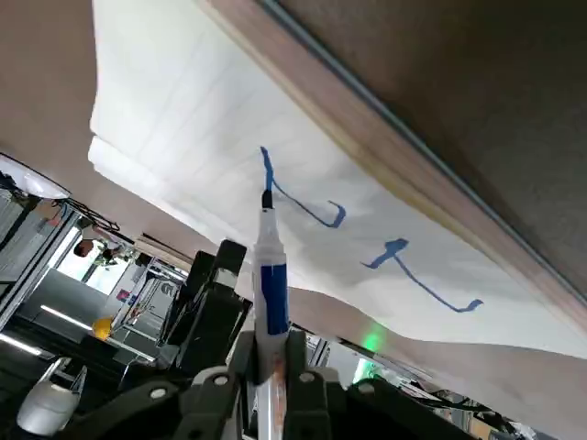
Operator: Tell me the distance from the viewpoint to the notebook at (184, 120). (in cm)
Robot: 12.0 centimeters
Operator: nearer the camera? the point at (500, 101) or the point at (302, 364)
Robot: the point at (500, 101)
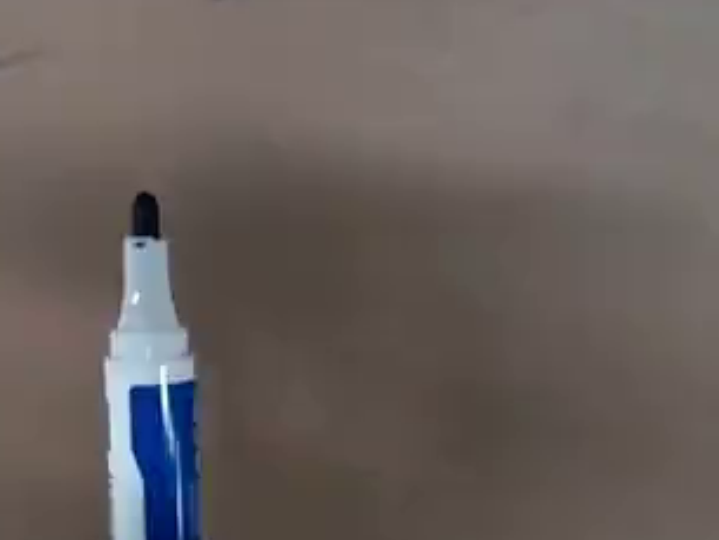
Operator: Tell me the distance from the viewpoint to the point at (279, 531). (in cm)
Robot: 21.0 centimeters
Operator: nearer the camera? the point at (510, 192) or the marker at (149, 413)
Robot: the marker at (149, 413)
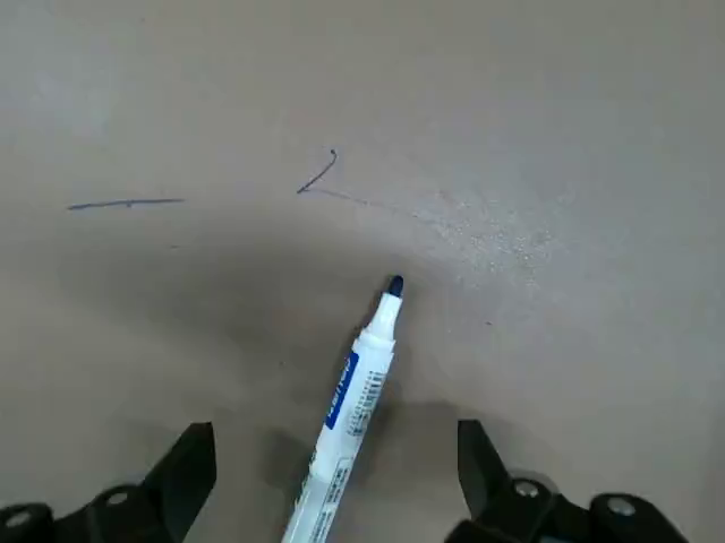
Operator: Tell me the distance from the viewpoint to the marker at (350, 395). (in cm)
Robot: 15.4 centimeters
